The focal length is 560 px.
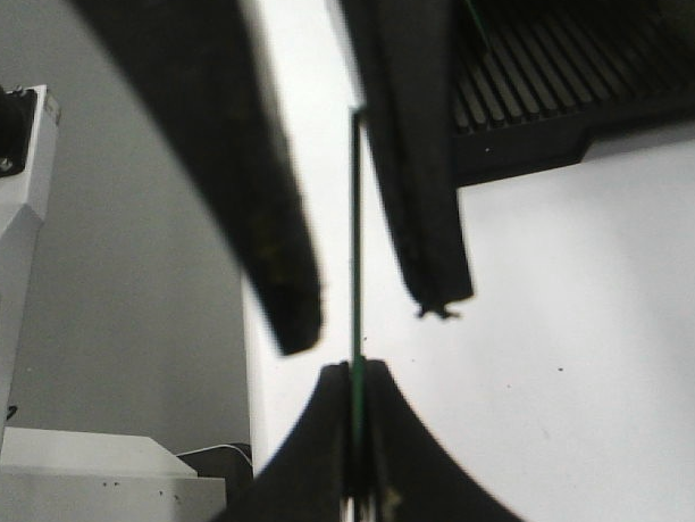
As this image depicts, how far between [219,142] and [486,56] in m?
0.304

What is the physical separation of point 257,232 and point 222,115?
0.056ft

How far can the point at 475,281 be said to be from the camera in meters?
0.291

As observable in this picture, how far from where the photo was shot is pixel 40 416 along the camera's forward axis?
113.0 centimetres

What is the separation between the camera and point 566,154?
326 mm

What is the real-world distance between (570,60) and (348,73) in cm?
14.4

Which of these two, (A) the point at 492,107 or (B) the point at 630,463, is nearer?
(B) the point at 630,463

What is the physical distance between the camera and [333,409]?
9.2cm

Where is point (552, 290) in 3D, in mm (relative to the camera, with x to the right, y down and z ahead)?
(103, 15, 284)

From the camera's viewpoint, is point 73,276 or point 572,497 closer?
point 572,497

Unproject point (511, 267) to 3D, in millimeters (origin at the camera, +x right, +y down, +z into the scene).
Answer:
(86, 4, 293)

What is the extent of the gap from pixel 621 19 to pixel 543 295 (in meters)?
0.183

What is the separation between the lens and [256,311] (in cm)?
29.4

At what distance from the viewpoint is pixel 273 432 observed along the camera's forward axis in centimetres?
25.9

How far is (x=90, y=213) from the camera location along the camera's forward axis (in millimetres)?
1393

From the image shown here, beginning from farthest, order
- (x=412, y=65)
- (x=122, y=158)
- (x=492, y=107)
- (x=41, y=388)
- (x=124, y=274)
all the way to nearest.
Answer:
(x=122, y=158)
(x=124, y=274)
(x=41, y=388)
(x=492, y=107)
(x=412, y=65)

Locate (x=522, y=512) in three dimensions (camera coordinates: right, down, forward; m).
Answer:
(0.072, 0.103, 0.233)

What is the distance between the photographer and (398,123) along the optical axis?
2.62 inches

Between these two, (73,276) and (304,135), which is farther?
(73,276)

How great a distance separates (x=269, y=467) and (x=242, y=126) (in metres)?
0.045

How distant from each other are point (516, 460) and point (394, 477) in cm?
19.1

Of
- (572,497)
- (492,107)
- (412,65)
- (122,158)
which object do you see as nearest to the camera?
(412,65)

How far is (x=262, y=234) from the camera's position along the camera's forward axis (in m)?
0.077
